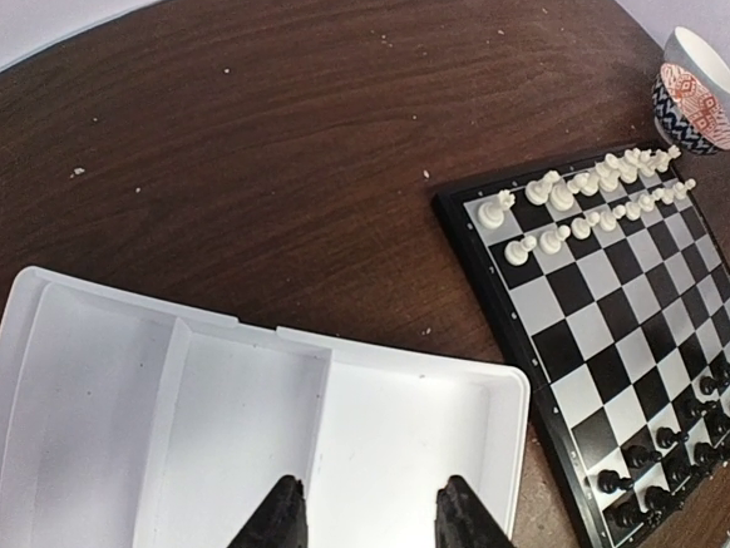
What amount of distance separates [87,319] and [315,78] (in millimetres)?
241

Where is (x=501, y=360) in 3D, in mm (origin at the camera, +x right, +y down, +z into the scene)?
(86, 54, 253)

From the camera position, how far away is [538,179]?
0.952ft

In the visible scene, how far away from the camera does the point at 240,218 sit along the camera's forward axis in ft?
0.84

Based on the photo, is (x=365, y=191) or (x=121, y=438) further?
(x=365, y=191)

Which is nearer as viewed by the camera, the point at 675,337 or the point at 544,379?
the point at 544,379

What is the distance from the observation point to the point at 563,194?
278mm

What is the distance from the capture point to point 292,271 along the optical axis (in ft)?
0.82

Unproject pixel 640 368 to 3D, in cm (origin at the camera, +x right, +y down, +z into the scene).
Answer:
(19.5, 6.6, 25.1)

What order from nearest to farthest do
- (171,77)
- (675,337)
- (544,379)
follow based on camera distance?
(544,379)
(675,337)
(171,77)

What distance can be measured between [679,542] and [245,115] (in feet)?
1.56

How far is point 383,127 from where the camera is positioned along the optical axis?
302 millimetres

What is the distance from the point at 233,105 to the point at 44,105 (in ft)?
0.56

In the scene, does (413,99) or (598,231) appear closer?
(598,231)

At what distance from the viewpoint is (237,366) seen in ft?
0.73

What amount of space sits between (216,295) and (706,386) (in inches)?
14.35

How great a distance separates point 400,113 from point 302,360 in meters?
0.20

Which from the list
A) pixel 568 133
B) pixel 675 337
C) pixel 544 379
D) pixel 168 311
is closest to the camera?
pixel 168 311

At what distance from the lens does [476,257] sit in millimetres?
260

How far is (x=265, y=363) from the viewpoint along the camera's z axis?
227mm

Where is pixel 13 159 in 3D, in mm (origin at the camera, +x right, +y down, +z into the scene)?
(-274, -89, 242)

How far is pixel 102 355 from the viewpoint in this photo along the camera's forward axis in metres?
0.21

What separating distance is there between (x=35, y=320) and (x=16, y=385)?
37mm
